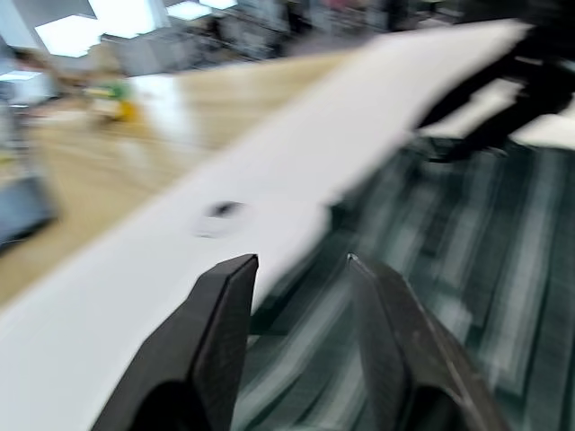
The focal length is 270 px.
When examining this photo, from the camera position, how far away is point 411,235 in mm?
219

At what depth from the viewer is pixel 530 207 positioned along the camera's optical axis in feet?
0.68

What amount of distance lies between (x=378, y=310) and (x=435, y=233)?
0.17m

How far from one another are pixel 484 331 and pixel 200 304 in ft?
0.53

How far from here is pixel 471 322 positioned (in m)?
0.16

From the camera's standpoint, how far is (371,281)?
0.241ft

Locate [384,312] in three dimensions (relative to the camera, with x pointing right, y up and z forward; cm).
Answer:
(2.1, -1.8, 6.4)

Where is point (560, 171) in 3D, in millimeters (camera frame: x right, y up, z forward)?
(223, 53, 226)

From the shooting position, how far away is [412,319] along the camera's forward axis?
0.06 m

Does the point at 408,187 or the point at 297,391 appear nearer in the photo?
the point at 297,391

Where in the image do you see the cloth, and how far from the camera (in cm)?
[467, 260], 19.0 cm

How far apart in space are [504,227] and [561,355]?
0.10 meters

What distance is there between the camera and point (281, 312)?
0.20 m

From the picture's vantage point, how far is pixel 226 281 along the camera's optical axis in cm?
7.3

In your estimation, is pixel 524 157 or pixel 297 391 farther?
pixel 524 157

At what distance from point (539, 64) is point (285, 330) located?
0.834 feet

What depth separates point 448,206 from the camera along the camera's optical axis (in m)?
0.23
